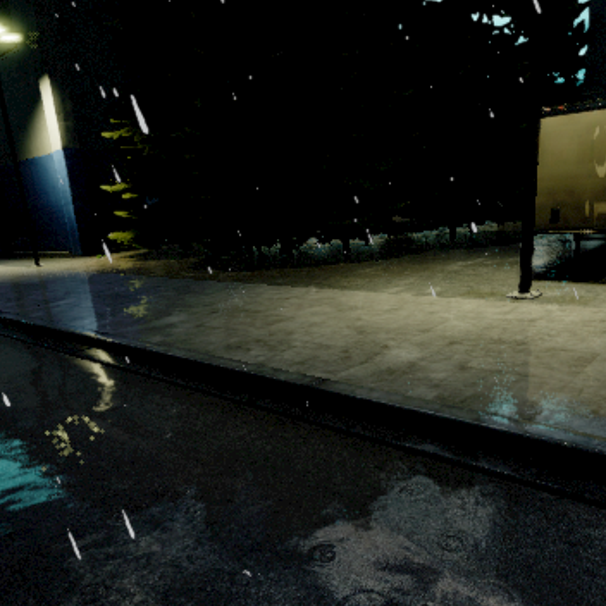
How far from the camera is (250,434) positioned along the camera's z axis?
20.1 feet

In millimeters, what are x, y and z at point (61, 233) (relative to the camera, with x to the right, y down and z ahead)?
(-13284, -3641, 29914)

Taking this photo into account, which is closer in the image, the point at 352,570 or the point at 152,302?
the point at 352,570

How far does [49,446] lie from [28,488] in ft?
3.19

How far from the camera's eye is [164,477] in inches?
207

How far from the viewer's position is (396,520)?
4.34m

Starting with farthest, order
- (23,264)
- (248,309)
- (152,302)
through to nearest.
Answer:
(23,264)
(152,302)
(248,309)

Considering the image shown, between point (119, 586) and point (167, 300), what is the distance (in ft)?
33.1

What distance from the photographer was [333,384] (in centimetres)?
672

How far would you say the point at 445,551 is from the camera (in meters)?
3.93

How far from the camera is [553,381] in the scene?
642 cm

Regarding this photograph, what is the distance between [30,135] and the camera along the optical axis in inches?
1171

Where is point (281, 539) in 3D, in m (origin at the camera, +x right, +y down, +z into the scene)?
(-0.18, 1.89, 4.16)

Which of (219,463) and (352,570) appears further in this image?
(219,463)

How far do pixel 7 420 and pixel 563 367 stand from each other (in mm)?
7150

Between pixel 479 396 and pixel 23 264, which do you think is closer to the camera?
pixel 479 396

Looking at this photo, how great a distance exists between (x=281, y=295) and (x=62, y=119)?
19.9 meters

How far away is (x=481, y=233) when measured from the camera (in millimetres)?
23746

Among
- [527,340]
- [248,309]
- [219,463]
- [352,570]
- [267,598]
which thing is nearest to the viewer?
[267,598]

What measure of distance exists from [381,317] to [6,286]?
14.2 meters

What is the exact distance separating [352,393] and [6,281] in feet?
58.0

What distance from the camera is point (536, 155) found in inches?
431

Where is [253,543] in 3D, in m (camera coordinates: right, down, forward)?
(-0.39, 1.91, 4.14)
